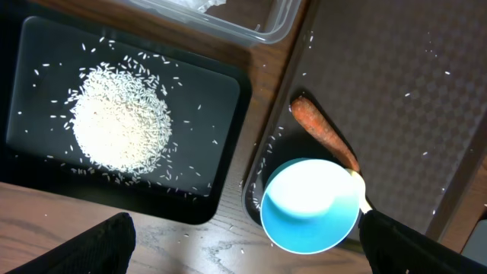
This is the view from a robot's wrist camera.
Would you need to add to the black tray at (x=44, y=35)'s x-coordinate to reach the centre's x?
yes
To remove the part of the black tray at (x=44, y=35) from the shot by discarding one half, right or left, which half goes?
left
